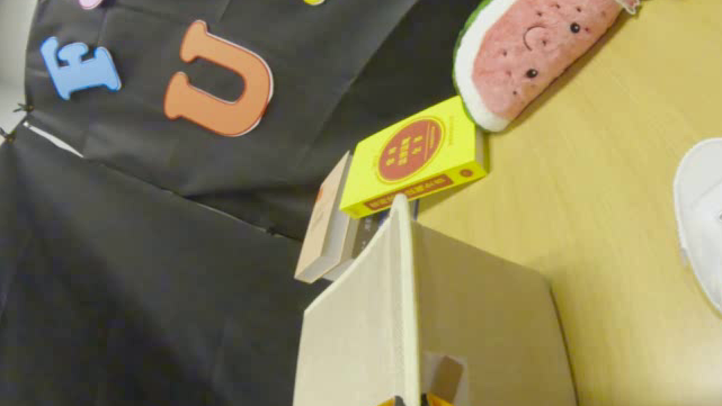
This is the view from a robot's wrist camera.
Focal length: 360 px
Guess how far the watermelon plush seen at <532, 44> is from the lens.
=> 36.9 centimetres
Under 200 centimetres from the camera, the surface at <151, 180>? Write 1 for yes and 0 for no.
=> 1
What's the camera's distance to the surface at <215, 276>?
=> 100.8 centimetres
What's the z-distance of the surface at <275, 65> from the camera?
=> 78.4 centimetres
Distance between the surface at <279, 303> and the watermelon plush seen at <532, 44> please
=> 98.3 centimetres
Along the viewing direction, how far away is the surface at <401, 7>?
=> 63.3 centimetres
